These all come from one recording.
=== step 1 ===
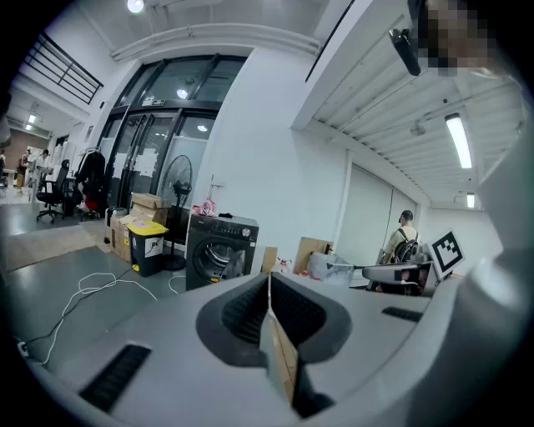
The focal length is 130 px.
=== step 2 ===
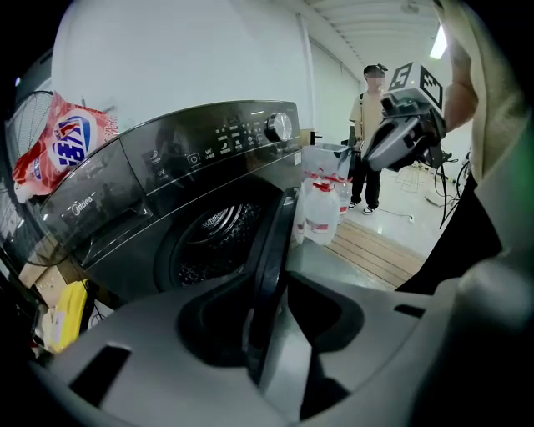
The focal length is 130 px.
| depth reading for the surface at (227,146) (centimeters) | 20 |
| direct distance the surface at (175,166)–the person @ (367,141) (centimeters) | 31 |
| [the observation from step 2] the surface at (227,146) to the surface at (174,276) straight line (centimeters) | 31 |
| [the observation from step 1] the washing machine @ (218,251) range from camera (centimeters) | 152 |
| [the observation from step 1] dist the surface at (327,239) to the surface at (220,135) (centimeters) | 241 |
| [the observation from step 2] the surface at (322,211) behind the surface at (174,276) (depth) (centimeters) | 59 |
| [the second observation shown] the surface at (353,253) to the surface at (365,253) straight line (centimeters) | 13 |
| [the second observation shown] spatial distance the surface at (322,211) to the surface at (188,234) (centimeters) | 81 |
